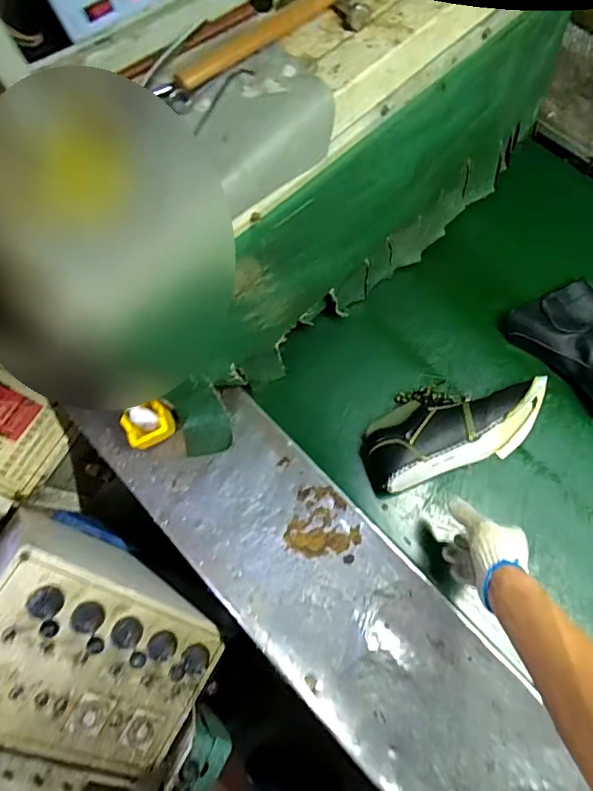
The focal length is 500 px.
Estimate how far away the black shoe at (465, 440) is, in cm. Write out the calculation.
Opposite edges: (359, 456), (545, 394)
True size across the line of sight ≈ 30.7 cm
Size in the image = √((545 - 359)² + (456 - 394)²) = 196 px
Distance = focal length · true size / size in the image = 500 · 30.7 / 196 = 78.3 cm
